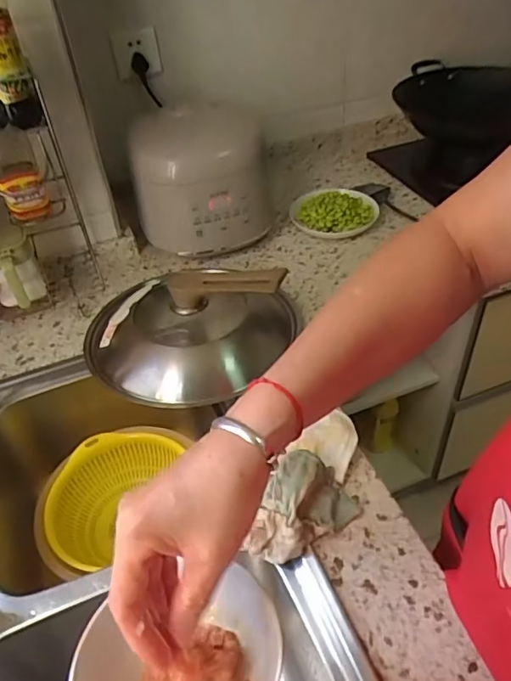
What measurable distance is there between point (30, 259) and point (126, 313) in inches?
6.78

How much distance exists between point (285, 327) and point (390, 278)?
0.52 metres

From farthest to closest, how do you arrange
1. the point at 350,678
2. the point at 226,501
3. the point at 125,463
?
the point at 125,463, the point at 350,678, the point at 226,501

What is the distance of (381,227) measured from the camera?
1.00 meters

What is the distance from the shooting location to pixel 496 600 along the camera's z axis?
0.36 m

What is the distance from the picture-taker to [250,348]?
0.79 m

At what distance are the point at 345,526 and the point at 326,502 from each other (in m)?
0.03

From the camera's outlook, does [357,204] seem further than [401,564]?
Yes

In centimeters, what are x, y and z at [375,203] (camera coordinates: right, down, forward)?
(23.2, -26.4, 102.7)

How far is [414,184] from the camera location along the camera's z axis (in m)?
1.07

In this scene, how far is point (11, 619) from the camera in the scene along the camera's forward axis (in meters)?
0.55

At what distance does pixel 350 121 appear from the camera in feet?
4.15

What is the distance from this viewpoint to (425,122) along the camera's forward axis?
3.357 ft

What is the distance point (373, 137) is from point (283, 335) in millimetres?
692

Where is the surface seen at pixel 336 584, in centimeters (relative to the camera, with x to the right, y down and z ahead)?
(8.0, 24.2, 52.8)

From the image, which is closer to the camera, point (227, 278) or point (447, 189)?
point (227, 278)

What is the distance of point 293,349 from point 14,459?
0.60m

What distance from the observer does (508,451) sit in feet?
1.13

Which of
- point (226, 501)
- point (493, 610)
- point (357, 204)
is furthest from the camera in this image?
point (357, 204)

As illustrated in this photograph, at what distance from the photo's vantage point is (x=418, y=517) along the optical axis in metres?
1.47

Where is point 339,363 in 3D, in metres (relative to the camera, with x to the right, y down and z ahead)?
(0.052, 0.014, 0.327)

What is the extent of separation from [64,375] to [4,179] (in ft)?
0.91

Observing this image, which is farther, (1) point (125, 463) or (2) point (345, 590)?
(1) point (125, 463)
